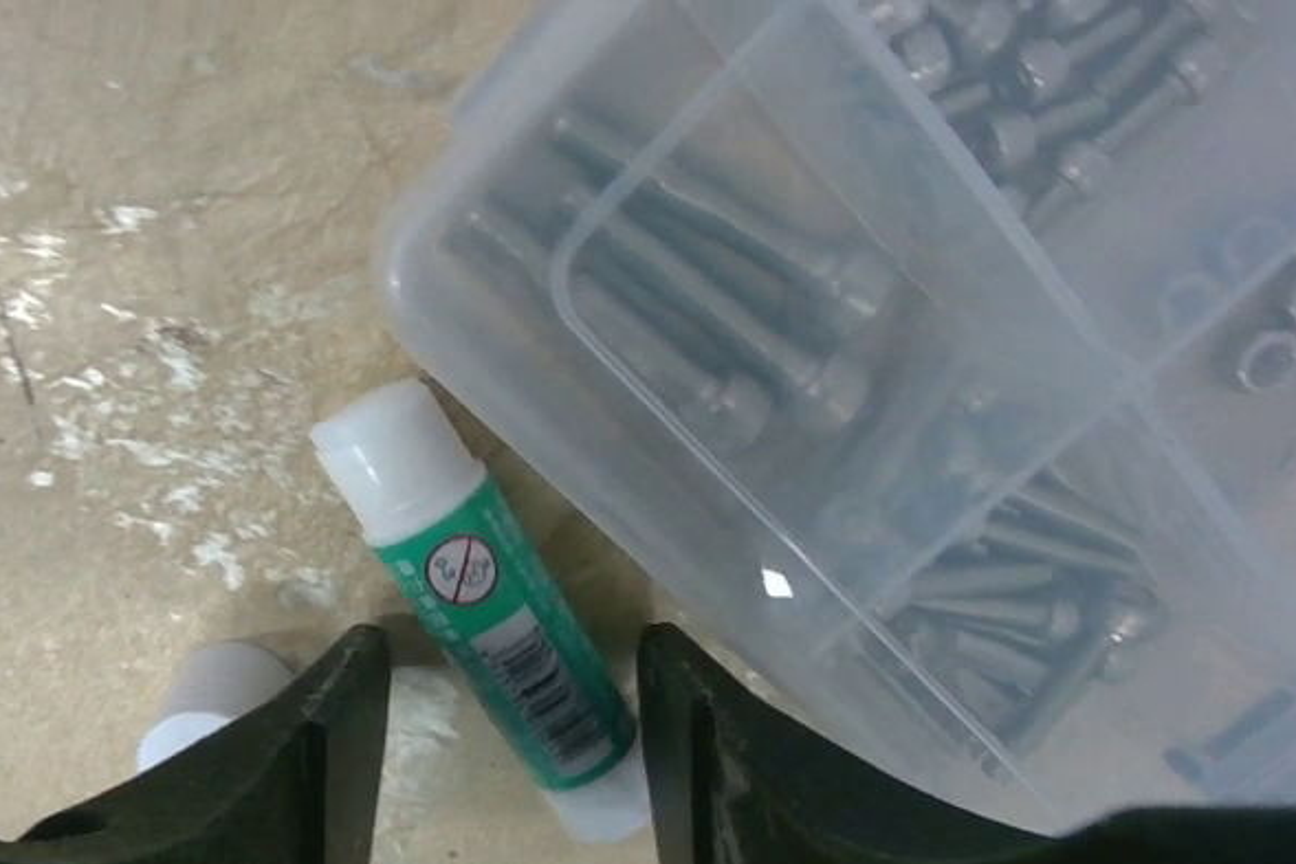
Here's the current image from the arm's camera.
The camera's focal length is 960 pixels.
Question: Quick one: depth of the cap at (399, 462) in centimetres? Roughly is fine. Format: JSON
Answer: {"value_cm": 13}

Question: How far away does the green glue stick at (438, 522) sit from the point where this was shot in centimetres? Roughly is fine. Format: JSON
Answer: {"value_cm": 13}

